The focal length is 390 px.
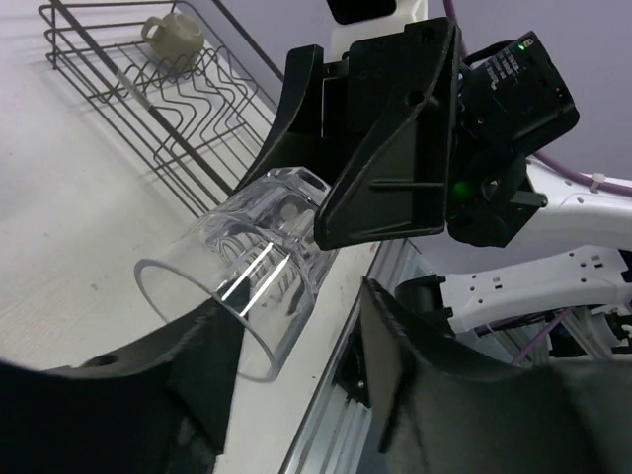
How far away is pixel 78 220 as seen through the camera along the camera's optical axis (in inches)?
15.27

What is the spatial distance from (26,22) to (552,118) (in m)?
0.569

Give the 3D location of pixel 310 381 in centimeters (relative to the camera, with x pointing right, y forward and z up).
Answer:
(-1.5, 48.9, -18.0)

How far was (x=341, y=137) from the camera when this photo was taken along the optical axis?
0.210 m

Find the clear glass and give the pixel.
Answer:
(247,267)

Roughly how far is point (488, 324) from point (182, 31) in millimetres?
558

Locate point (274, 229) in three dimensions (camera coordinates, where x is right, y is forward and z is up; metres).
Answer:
(-0.018, 0.144, 0.004)

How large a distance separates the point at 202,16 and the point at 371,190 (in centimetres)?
70.0

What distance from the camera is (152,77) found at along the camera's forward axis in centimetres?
53.8

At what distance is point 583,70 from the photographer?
562mm

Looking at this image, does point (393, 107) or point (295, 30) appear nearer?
point (393, 107)

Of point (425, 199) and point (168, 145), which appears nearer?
point (425, 199)

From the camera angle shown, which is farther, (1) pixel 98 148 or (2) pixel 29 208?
(1) pixel 98 148

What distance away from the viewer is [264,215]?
5.77 inches

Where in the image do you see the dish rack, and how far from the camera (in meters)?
(193, 109), 0.572 meters

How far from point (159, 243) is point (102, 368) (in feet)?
1.272

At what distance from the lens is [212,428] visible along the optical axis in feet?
0.369

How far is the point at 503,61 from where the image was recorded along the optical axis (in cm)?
23.5

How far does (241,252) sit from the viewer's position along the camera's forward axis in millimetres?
137
